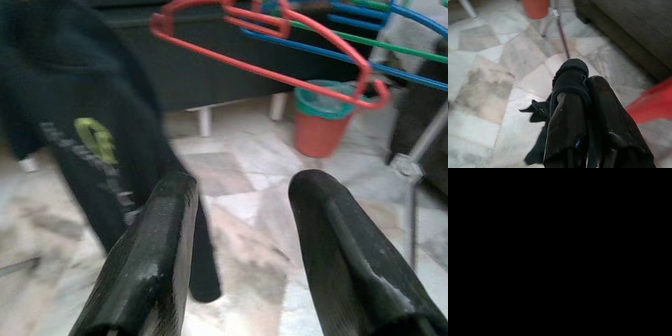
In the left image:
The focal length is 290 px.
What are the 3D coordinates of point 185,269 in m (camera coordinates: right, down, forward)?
(-0.010, 0.026, 0.073)

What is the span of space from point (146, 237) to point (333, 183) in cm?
5.4

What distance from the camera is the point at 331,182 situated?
8.4 centimetres

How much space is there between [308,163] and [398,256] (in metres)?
1.272

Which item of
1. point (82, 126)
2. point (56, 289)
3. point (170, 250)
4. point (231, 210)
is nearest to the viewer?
point (170, 250)

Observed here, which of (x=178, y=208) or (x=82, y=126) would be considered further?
(x=82, y=126)

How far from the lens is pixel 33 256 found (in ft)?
2.945

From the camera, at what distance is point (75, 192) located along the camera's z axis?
17.15 inches

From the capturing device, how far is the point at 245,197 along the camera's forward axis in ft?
3.683

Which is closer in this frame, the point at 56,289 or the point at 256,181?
the point at 56,289

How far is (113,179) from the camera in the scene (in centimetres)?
37.7

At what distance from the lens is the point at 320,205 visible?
0.076 m

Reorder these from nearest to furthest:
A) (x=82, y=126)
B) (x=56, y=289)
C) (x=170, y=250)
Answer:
1. (x=170, y=250)
2. (x=82, y=126)
3. (x=56, y=289)

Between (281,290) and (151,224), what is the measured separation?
0.888 meters

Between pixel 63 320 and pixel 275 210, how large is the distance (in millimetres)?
743

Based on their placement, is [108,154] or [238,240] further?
[238,240]

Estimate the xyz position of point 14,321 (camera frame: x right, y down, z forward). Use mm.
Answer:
(-568, 419, 782)

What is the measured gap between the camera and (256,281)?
876mm

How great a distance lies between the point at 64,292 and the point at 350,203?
0.971 meters

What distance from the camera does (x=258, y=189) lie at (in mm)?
1162

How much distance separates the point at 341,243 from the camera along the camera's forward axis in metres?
0.064

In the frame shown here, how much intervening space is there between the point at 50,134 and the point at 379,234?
410mm

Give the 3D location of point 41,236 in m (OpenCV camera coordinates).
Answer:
(-0.604, 0.225, 0.946)
